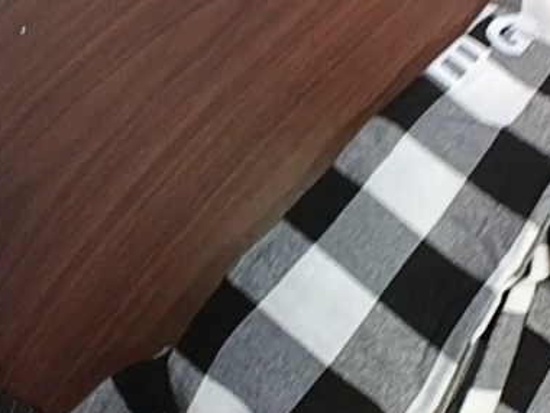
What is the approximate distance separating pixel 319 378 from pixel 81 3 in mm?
282

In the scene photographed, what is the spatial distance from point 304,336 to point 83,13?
254mm

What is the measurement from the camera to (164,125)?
0.27 metres

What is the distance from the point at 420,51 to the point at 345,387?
19.8cm

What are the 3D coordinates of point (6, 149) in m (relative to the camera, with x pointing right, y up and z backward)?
(-0.169, 0.035, -0.274)

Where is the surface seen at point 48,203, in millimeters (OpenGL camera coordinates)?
(-131, 2, -262)

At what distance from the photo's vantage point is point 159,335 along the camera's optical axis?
238mm

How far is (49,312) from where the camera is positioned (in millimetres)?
244

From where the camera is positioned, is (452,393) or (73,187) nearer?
(452,393)

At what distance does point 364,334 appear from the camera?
20.6 centimetres

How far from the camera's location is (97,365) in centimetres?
23.5

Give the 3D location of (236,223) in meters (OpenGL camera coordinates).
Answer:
(-0.020, -0.009, -0.252)

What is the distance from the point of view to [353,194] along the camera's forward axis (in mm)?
230

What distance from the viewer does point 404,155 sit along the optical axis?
0.763 feet

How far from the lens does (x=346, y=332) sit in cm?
20.7

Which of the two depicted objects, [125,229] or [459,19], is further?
[459,19]

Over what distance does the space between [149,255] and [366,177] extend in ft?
0.39

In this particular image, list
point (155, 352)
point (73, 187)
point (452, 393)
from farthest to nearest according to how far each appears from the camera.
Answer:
point (73, 187), point (155, 352), point (452, 393)

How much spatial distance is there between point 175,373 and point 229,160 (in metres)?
0.12

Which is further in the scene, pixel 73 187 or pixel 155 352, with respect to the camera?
pixel 73 187

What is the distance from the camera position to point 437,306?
209mm

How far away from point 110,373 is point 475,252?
19.1 cm

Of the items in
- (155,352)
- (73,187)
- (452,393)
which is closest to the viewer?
(452,393)
